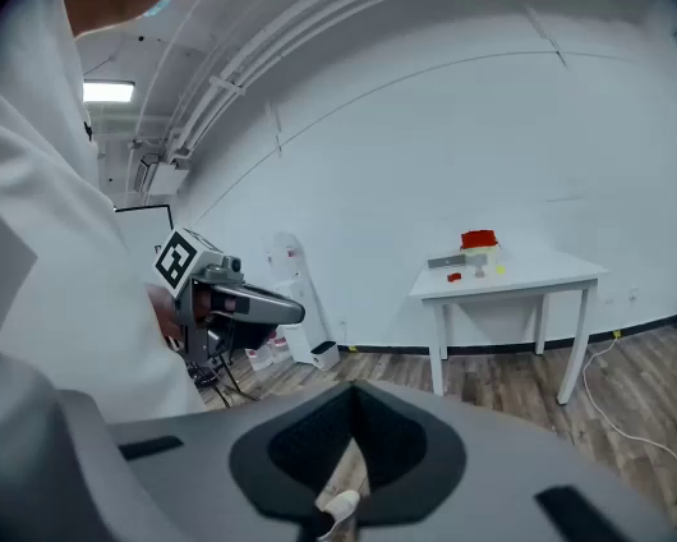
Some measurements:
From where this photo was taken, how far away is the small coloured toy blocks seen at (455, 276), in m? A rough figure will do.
around 0.81 metres
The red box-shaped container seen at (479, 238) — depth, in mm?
around 845 millimetres
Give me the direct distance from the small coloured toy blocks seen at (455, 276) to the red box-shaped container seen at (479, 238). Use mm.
around 268 millimetres
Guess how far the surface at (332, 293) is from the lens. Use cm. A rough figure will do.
around 176 centimetres
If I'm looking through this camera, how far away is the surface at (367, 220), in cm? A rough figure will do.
around 144 centimetres
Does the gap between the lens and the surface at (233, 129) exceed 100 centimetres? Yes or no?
yes
